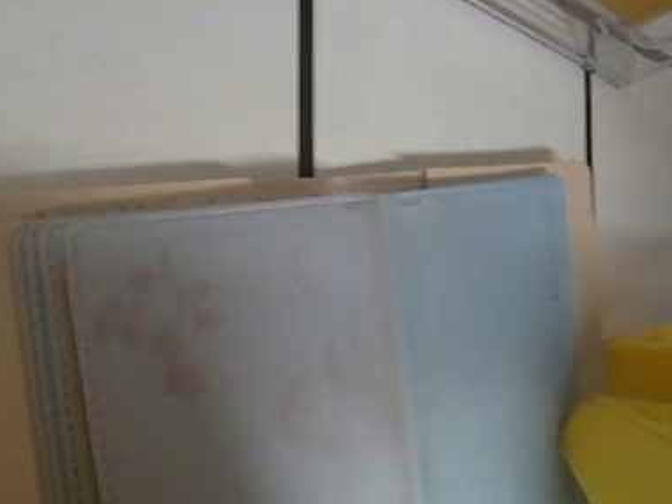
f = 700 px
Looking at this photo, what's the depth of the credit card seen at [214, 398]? ~10.3 centimeters.
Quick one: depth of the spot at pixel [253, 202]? ~11.8 centimeters.
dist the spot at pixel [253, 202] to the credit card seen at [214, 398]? ~3.4 centimeters.
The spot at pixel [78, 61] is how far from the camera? ~10.2 centimeters.
